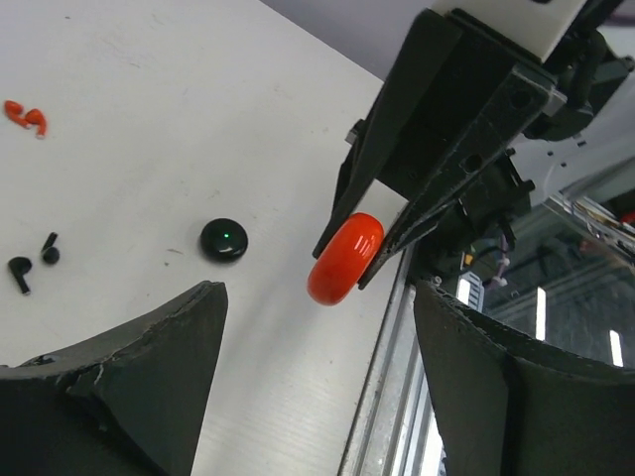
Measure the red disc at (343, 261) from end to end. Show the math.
Actual size ≈ 4.7 cm
Opposite edges: (316, 301), (374, 218)
Size in the image = √((374 − 316)² + (301 − 218)²) = 101 px
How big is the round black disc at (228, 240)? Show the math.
Actual size ≈ 4.7 cm
Opposite edges: (200, 240), (247, 240)
Size in the image = 247 − 200 = 47 px
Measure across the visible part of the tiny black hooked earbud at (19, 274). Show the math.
Actual size ≈ 2.7 cm
Opposite edges: (19, 257), (19, 289)
Size in the image = 289 − 257 = 32 px
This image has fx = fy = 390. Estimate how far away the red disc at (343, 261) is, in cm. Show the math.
Distance from the camera = focal length × actual size / size in the image = 390 × 4.7 / 101 = 18.1 cm
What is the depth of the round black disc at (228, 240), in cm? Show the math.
Distance from the camera = focal length × actual size / size in the image = 390 × 4.7 / 47 = 39.0 cm
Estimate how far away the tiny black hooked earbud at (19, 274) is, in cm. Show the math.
Distance from the camera = focal length × actual size / size in the image = 390 × 2.7 / 32 = 32.9 cm
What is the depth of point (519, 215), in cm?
44.3
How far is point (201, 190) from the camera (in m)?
0.43
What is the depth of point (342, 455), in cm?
35.8
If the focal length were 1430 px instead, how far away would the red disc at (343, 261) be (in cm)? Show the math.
Distance from the camera = focal length × actual size / size in the image = 1430 × 4.7 / 101 = 66.5 cm
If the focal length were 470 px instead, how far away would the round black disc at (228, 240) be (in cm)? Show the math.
Distance from the camera = focal length × actual size / size in the image = 470 × 4.7 / 47 = 47.0 cm
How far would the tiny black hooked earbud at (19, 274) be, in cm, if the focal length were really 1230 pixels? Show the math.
Distance from the camera = focal length × actual size / size in the image = 1230 × 2.7 / 32 = 103.8 cm
